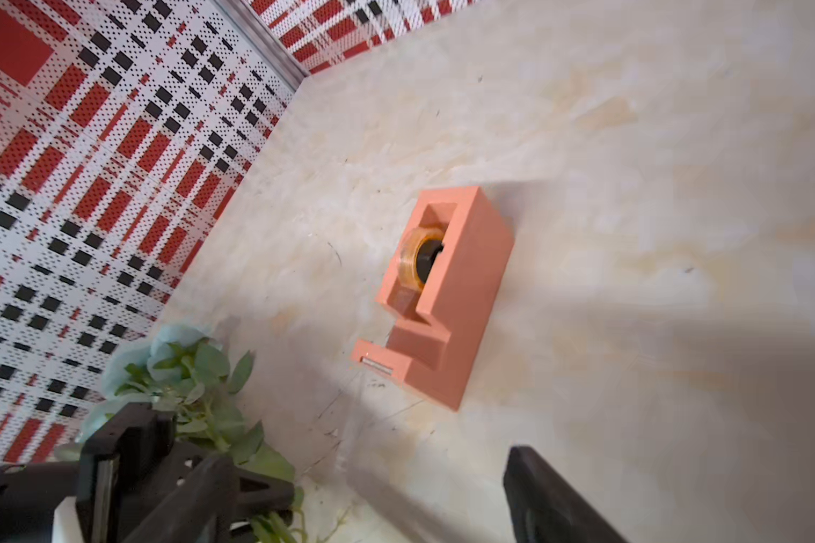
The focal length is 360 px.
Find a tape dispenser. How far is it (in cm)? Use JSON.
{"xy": [449, 293], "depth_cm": 20.0}
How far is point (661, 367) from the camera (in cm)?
16.6
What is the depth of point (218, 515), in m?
0.093
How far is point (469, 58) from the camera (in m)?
0.387
